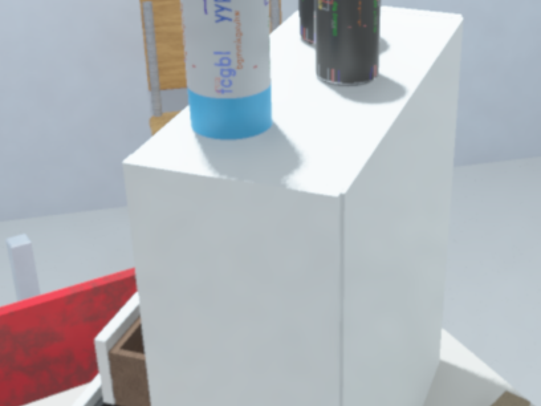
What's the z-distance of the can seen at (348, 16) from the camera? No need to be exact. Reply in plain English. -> Looks like 97 cm.
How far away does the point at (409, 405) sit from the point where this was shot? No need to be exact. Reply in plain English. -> Around 125 cm.
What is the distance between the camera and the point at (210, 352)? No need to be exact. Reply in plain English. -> Depth: 93 cm.
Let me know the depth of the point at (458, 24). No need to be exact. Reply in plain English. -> 116 cm.
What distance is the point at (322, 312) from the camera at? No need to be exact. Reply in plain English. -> Somewhere near 86 cm.
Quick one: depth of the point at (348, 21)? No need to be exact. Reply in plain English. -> Estimated at 97 cm.
